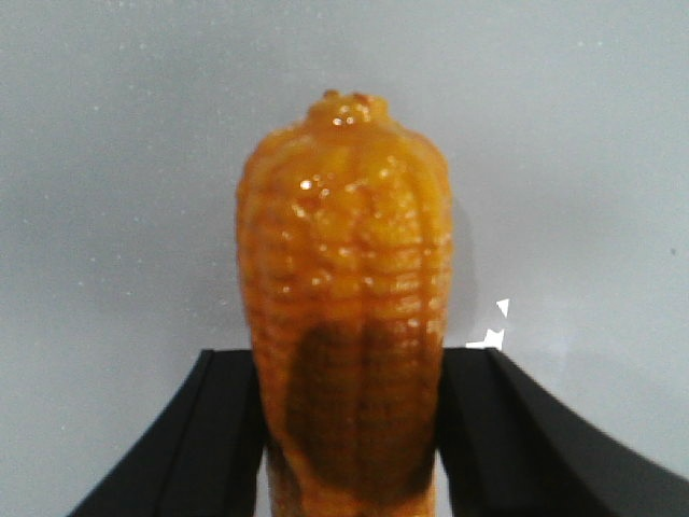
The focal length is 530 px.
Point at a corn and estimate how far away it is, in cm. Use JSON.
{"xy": [346, 223], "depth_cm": 8.5}
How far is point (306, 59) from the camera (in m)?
0.12
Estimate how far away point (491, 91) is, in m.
0.12
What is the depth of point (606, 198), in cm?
12.8
